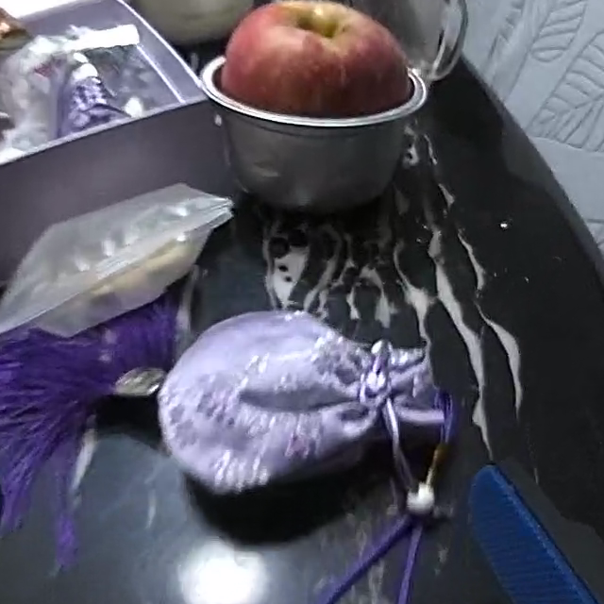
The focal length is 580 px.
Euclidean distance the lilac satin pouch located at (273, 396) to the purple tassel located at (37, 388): 98 mm.
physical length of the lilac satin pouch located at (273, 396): 78 mm.
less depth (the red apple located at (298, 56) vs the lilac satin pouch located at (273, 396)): The lilac satin pouch.
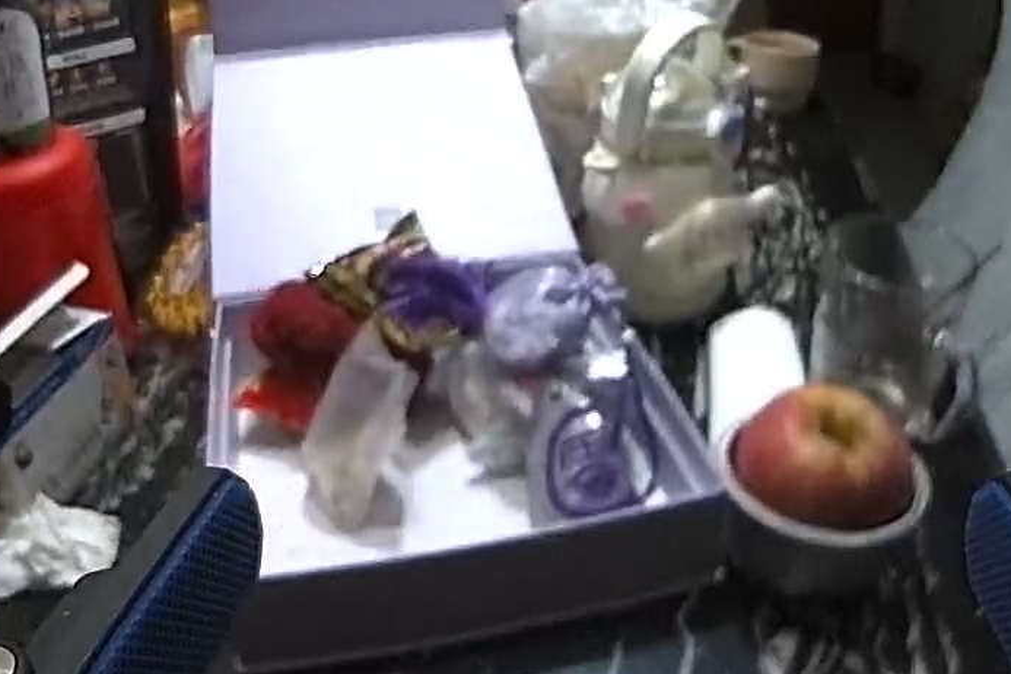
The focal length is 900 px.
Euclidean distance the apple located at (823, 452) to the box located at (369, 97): 406 mm.
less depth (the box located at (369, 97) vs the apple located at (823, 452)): The apple.
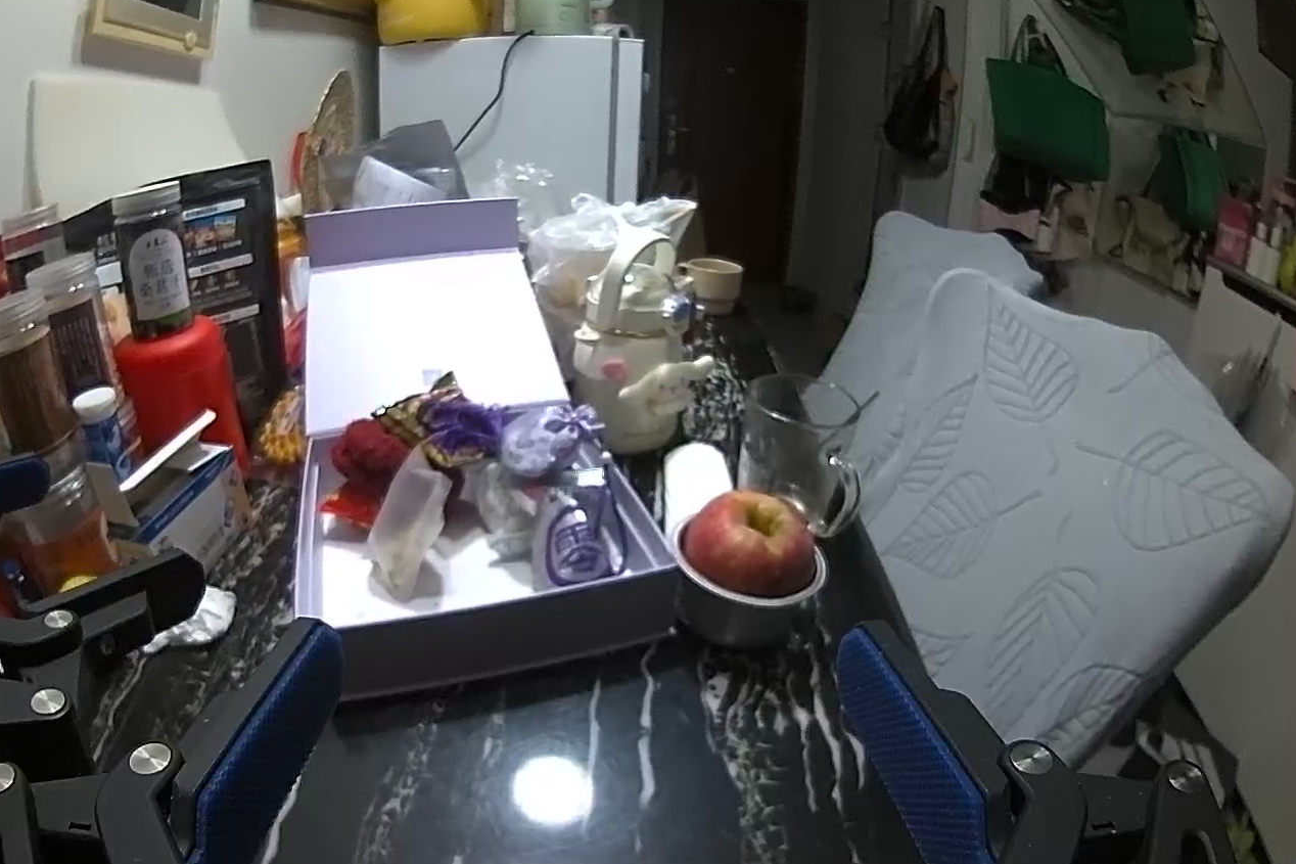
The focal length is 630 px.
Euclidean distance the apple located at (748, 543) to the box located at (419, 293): 407 mm.
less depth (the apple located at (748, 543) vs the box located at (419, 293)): The apple.
